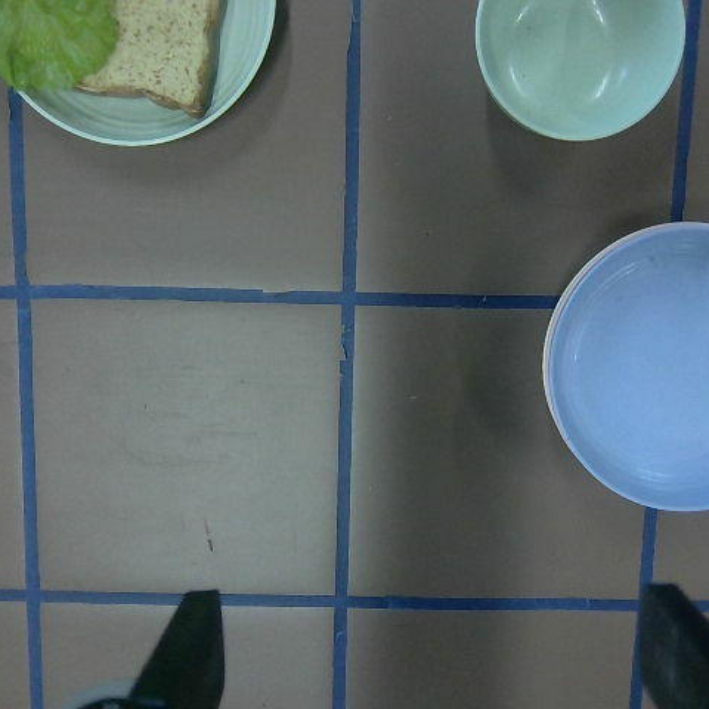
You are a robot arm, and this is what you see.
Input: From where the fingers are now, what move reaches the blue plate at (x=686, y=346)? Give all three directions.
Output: Right: 0.223 meters / up: 0.028 meters / forward: 0.358 meters
